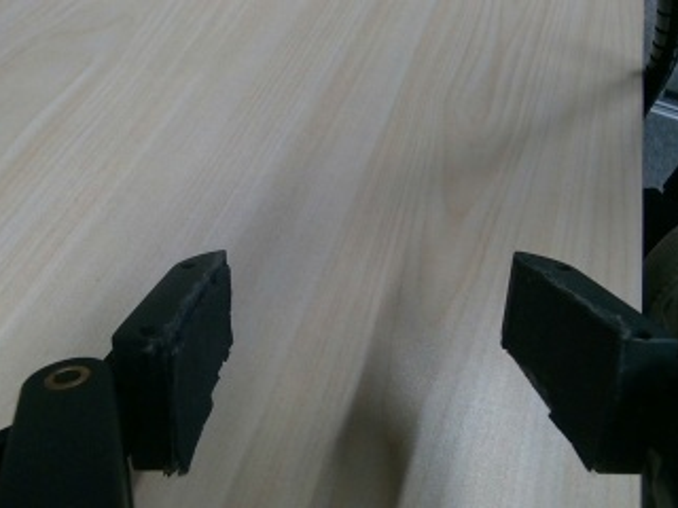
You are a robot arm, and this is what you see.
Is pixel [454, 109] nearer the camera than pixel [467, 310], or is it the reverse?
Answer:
pixel [467, 310]
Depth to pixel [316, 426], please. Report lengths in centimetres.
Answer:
about 13.0cm
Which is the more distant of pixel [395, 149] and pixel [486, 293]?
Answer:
pixel [395, 149]
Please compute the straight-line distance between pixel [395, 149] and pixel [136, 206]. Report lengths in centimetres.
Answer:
about 9.9cm
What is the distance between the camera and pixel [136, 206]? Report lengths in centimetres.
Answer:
about 15.8cm
